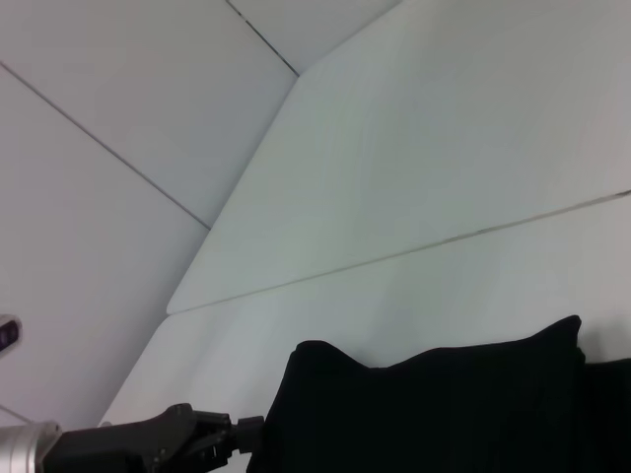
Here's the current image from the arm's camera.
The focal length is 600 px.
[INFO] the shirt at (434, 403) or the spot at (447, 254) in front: the shirt at (434, 403)
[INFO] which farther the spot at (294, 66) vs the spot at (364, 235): the spot at (294, 66)
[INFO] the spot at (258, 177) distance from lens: 979 mm
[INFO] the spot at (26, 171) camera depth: 838 mm
